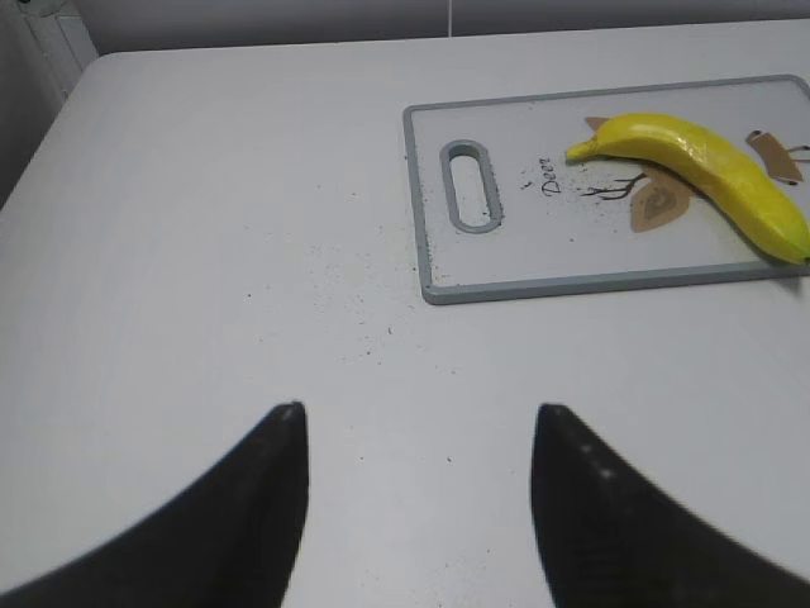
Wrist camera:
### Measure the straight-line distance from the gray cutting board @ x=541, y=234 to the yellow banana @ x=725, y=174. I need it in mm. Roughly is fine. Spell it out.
One hundred thirty-seven millimetres.

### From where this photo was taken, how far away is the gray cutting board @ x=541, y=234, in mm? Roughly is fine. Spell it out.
Four hundred sixty millimetres.

